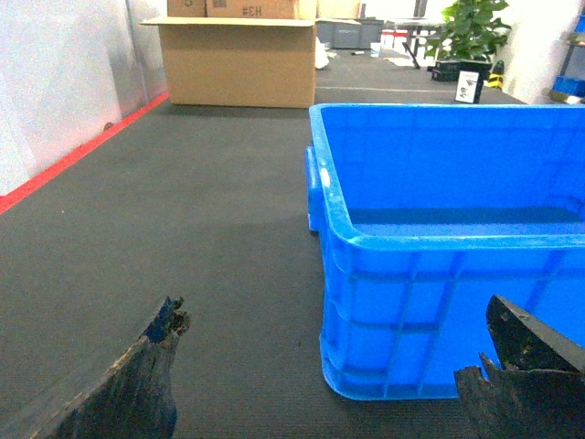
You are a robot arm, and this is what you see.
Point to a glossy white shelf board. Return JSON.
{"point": null}
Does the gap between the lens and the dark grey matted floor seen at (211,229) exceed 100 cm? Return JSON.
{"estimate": false}
